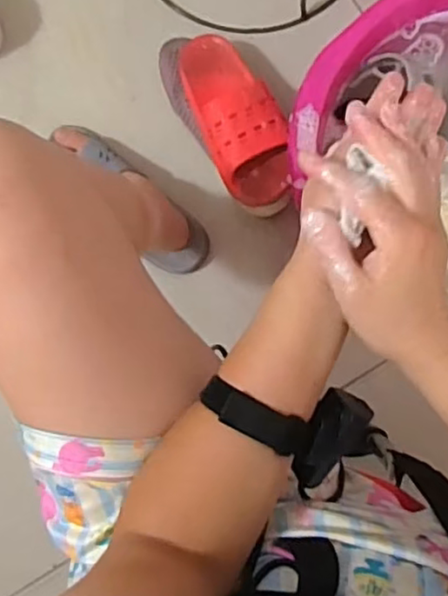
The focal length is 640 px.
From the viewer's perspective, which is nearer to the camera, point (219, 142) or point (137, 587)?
point (137, 587)

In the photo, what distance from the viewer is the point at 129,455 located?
0.430m

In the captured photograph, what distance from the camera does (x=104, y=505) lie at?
0.436 meters

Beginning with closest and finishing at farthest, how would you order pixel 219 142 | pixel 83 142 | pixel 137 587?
pixel 137 587 < pixel 219 142 < pixel 83 142

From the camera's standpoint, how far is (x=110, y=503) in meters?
0.435

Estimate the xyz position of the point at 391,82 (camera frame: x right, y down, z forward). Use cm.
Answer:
(11.8, -15.2, 46.0)

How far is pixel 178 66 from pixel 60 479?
573 millimetres

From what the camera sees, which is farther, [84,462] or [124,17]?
[124,17]

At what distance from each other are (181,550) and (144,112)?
663 millimetres

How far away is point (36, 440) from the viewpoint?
0.437 metres

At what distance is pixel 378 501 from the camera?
1.775 ft

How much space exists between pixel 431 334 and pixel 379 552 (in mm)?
159

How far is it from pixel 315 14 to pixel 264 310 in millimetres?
606

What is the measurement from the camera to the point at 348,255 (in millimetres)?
394

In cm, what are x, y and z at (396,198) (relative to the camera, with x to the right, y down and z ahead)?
(10.5, -6.0, 39.6)

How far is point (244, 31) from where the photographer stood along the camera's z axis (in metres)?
0.895

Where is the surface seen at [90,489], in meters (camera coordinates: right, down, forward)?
(-0.093, 0.133, 0.437)

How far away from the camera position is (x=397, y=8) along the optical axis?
0.701 meters

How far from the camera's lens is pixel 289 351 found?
42.1 centimetres

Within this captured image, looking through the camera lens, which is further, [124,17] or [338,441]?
[124,17]

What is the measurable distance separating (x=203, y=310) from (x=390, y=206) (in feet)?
1.837

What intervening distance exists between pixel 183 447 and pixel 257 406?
5.5 centimetres

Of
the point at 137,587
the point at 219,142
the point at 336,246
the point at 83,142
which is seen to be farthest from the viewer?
the point at 83,142
